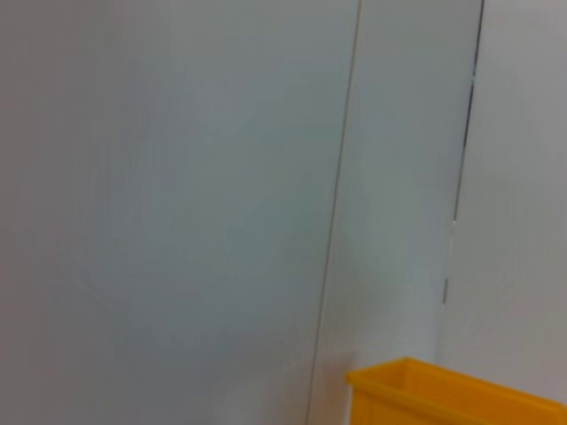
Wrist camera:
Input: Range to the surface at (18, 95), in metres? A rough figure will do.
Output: Roughly 0.33 m from the viewpoint.
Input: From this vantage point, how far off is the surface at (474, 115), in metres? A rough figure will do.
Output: Depth: 0.92 m.
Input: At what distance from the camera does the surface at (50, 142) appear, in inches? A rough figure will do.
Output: The surface at (50, 142) sits about 14 in away.
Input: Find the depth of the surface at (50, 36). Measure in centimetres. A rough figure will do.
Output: Close to 35 cm.
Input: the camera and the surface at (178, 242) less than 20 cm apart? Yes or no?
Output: no
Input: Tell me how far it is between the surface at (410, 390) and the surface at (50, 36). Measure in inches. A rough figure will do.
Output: Around 22 in.
